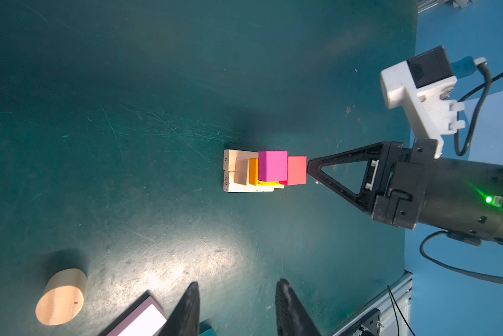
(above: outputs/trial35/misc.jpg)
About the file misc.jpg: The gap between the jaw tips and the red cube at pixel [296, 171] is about sixteen centimetres.
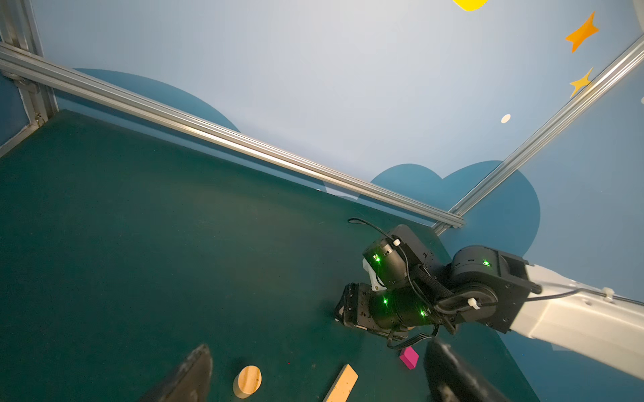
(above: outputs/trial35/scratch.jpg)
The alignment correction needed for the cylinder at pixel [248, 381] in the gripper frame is eight centimetres left and twenty centimetres down.
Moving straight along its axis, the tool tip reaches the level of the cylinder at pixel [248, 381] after eleven centimetres.
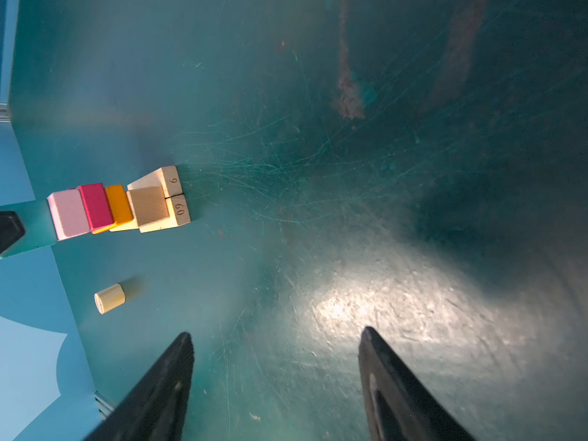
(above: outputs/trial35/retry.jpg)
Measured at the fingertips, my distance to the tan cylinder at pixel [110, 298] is thirty-six centimetres.
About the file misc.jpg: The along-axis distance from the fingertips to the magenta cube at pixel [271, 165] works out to thirteen centimetres.
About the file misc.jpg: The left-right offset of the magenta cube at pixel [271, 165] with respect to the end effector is four centimetres right.
